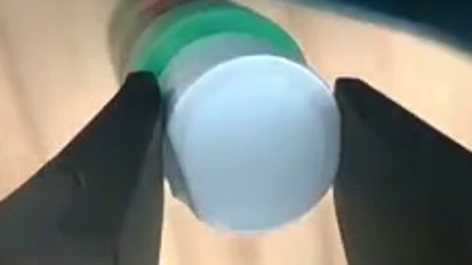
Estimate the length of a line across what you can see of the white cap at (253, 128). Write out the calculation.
True size ≈ 2.5 cm
Endpoints: (253, 56), (253, 230)
Size in pixels = 230 − 56 = 174 px
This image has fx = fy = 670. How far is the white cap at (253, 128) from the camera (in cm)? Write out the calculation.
Depth = focal length × true size ÷ size in pixels = 670 × 2.5 ÷ 174 = 9.6 cm
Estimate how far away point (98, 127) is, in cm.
8.5
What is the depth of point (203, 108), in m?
0.091
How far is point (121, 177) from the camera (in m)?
0.072
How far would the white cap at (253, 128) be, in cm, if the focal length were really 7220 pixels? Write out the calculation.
Depth = focal length × true size ÷ size in pixels = 7220 × 2.5 ÷ 174 = 103.7 cm
